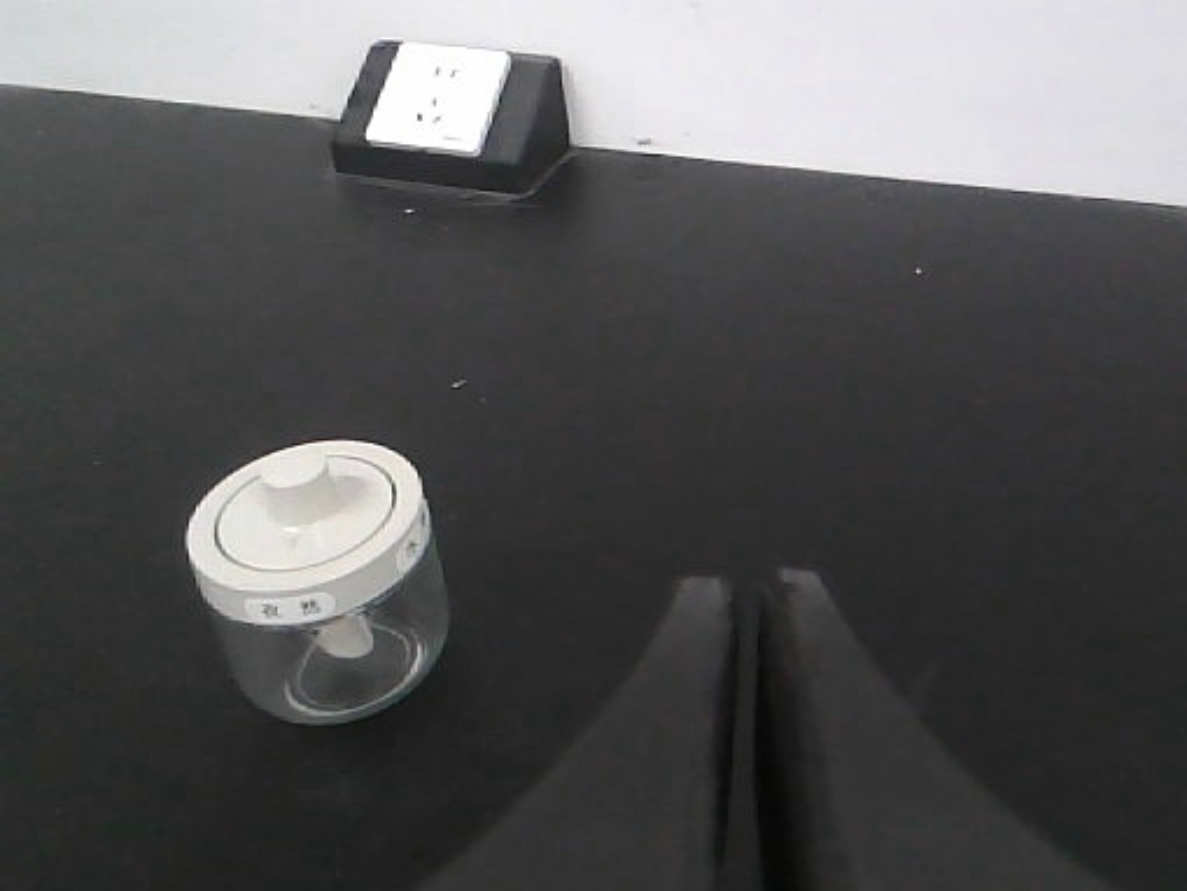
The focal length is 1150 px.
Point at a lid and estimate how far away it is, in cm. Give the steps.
Pixel: (308, 532)
Opposite edges: (287, 448), (328, 616)
Size in the image = √((328 - 287)² + (616 - 448)²) = 173 px
Physical size ≈ 6.2 cm
Distance from the camera = focal length · physical size / size in the image = 1150 · 6.2 / 173 = 41.2 cm
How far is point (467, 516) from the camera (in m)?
0.539
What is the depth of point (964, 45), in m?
0.772
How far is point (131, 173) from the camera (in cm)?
84.1
